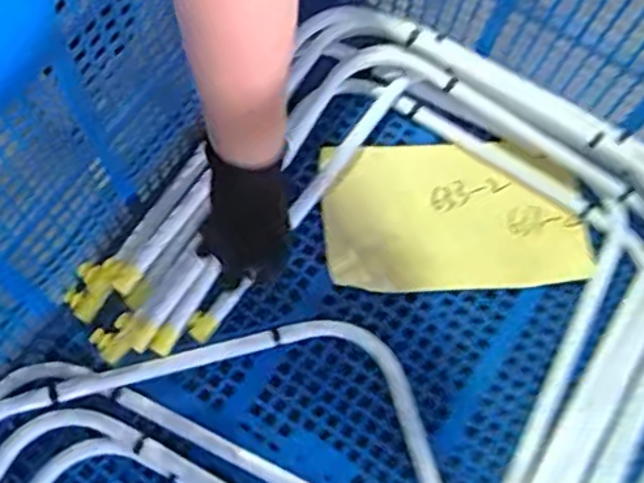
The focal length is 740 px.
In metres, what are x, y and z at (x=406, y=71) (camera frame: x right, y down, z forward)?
(0.095, -0.193, 0.837)

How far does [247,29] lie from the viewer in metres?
0.377

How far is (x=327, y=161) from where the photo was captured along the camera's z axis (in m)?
0.821

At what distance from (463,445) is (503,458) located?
0.042 meters

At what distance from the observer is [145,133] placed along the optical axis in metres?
0.724

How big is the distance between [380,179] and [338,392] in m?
0.240

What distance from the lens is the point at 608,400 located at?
29.35 inches

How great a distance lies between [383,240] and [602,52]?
28.3 cm

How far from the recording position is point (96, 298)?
2.420 ft

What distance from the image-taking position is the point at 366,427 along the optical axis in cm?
73.1

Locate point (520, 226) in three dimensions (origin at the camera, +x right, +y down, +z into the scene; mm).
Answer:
(218, -17, 822)

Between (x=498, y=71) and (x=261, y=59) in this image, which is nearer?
(x=261, y=59)

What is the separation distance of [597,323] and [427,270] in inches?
7.27

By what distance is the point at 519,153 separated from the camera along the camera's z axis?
0.841 m

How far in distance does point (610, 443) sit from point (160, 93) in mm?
553

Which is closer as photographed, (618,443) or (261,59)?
(261,59)

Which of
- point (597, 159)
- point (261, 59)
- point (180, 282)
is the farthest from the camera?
point (597, 159)

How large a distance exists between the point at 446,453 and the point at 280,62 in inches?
18.41

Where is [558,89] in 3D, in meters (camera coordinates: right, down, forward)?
(0.249, -0.161, 0.789)

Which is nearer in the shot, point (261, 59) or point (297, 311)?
point (261, 59)

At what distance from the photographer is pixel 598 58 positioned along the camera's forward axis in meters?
0.732

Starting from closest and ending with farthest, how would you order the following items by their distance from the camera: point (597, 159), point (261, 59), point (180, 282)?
point (261, 59) < point (180, 282) < point (597, 159)

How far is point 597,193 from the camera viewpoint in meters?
0.812
